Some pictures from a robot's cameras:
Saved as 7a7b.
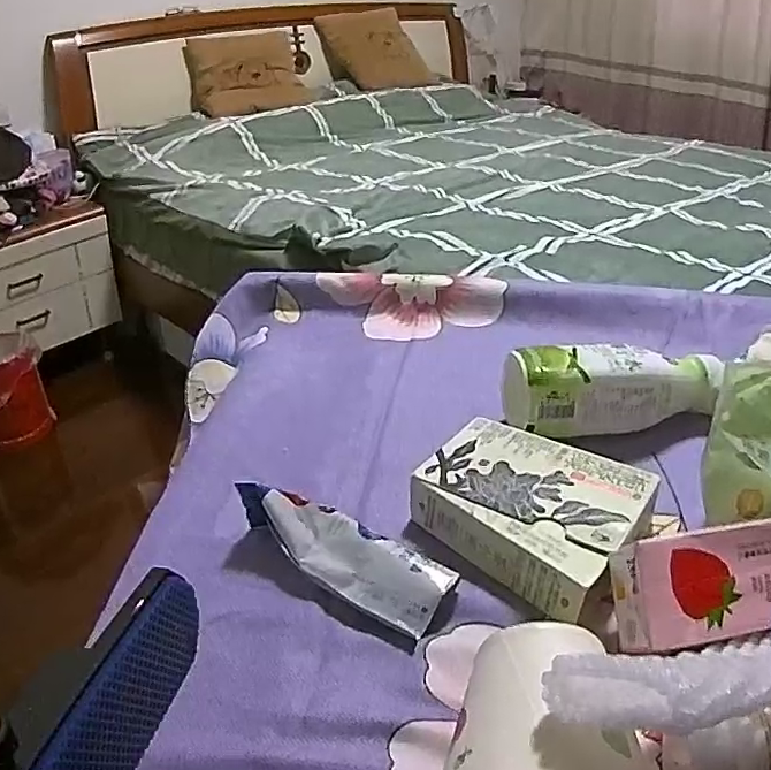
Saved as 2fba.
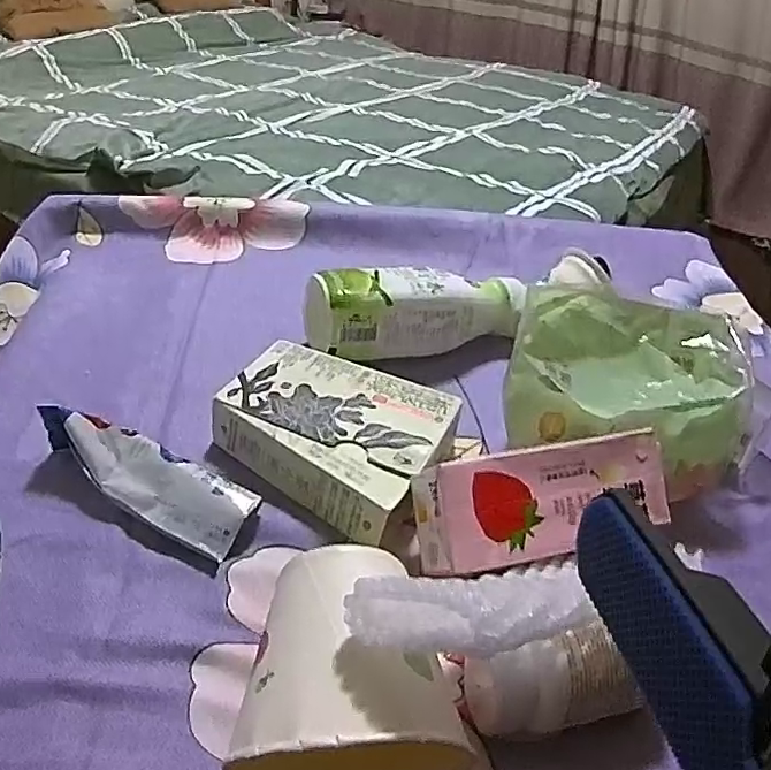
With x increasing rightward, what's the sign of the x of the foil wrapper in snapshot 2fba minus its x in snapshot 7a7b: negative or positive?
negative
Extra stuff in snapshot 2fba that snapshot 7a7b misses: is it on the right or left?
right
